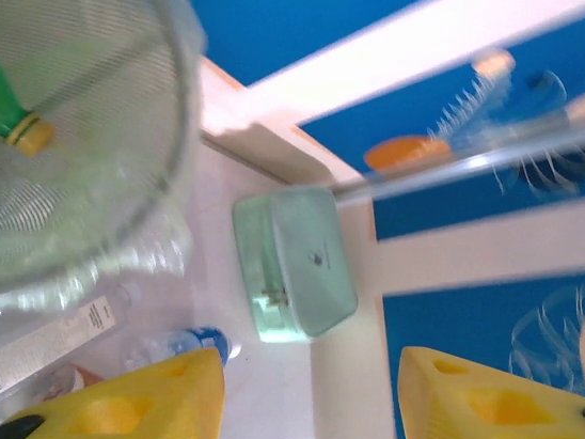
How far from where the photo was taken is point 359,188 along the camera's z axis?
91.1 centimetres

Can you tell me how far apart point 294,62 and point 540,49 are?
329 mm

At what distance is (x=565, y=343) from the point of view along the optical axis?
650mm

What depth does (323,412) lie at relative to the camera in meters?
0.851

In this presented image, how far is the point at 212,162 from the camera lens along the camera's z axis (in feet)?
2.311

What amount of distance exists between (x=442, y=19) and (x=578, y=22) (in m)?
0.172

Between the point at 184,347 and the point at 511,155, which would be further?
the point at 511,155

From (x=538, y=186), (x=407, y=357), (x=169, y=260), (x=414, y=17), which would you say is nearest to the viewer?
(x=407, y=357)

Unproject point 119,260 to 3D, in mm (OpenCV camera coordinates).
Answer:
(-83, 19, 202)

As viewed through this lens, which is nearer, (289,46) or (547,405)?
(547,405)

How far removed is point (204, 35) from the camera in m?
0.505

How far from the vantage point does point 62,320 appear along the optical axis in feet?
1.299

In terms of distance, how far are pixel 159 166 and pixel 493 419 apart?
0.212 m

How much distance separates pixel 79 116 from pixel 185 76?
0.100m

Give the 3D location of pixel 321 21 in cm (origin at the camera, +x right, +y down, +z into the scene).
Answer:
(3.5, -23.3, 49.0)

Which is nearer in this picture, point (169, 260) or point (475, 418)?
point (475, 418)

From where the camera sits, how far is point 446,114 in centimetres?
68.4

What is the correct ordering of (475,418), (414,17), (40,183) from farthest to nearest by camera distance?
1. (414,17)
2. (40,183)
3. (475,418)

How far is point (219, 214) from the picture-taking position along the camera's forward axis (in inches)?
27.14

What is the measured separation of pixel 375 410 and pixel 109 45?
75.5 centimetres

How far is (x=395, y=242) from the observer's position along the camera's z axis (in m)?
0.857

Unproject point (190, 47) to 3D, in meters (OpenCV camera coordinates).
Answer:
(-0.065, -0.109, 0.266)

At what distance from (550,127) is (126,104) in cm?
70.8
